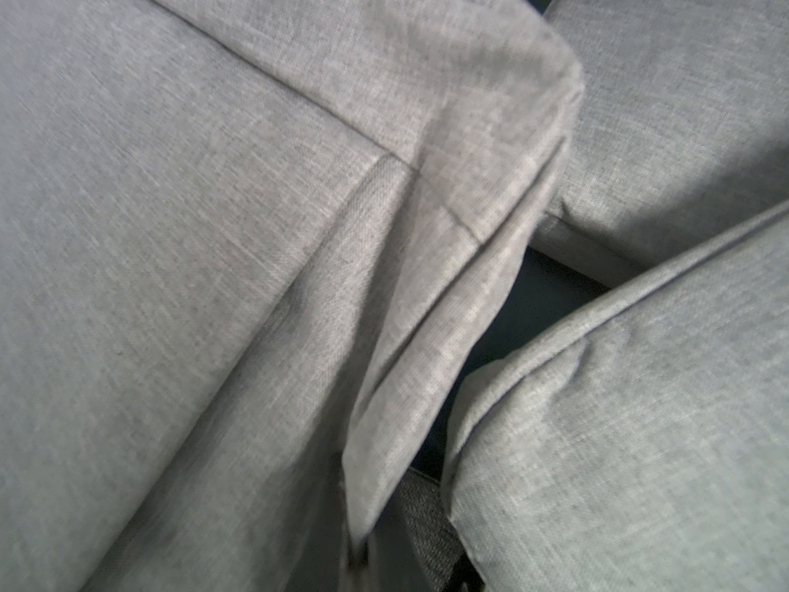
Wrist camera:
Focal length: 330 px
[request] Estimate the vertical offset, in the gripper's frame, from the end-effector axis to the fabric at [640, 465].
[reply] up 0.7 in
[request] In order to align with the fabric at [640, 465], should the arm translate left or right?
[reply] right
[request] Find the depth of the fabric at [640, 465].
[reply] 3.1 in
